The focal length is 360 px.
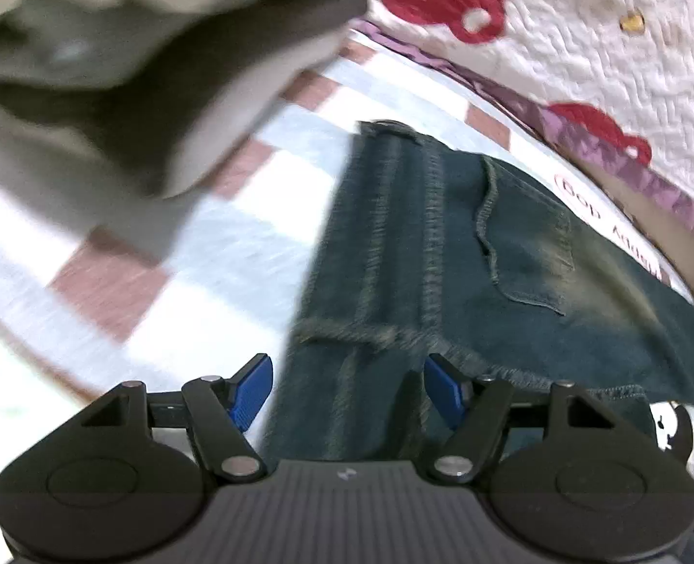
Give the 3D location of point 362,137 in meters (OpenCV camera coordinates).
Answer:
(0.012, -0.113, 0.269)

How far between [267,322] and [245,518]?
0.16m

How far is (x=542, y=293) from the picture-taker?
27.3 cm

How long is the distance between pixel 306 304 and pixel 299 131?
0.16 m

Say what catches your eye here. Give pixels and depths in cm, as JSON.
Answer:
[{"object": "back pocket", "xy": [525, 239], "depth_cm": 28.5}, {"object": "purple ruffle", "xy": [587, 145], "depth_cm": 43.6}]

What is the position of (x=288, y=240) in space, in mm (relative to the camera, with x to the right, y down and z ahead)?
(-38, -27, 230)

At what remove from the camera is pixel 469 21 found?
0.38 metres

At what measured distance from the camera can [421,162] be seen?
259mm

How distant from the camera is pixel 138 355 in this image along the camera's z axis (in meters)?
0.17

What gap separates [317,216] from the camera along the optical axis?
24.7cm

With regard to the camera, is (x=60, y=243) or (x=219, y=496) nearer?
(x=219, y=496)

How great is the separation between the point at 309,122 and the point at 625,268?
0.40m

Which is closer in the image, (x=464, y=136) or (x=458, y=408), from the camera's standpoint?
(x=458, y=408)

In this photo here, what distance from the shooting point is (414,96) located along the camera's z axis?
14.85 inches

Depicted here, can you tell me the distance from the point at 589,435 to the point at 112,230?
242 mm

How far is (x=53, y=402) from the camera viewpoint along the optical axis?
0.435ft

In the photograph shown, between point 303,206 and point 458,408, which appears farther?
point 303,206

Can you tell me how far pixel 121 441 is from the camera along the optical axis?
0.198ft
